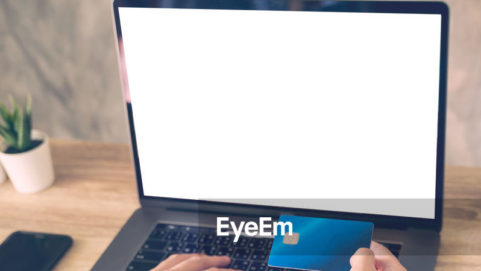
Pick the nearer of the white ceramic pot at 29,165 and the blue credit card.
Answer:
The blue credit card.
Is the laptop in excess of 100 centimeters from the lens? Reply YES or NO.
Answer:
NO.
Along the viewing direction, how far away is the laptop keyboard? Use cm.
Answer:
77.6 centimeters.
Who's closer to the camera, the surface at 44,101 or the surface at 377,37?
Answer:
The surface at 377,37.
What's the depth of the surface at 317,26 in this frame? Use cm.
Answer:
72.7 centimeters.
